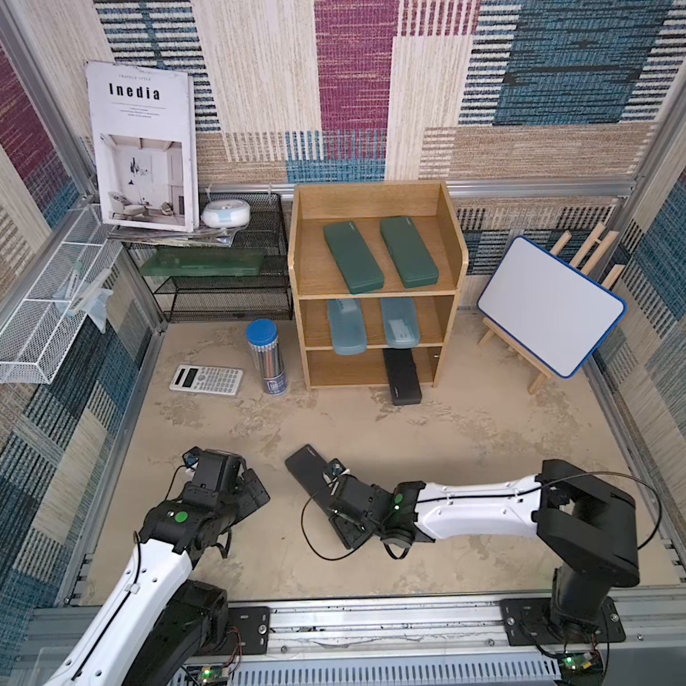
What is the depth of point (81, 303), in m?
0.774
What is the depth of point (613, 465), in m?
0.948
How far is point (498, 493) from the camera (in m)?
0.528
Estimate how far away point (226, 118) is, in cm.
85.0
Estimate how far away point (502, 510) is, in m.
0.506
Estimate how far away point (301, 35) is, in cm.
74.2
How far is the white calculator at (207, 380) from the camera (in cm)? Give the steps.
Opposite edges: (171, 377), (243, 382)
True span ≈ 18.1 cm
Apparent span = sqrt((243 - 171)^2 + (382 - 377)^2) = 72 px
Focal length ≈ 430 px
Distance = focal length * true span / apparent span = 430 * 18.1 / 72 = 108.1 cm
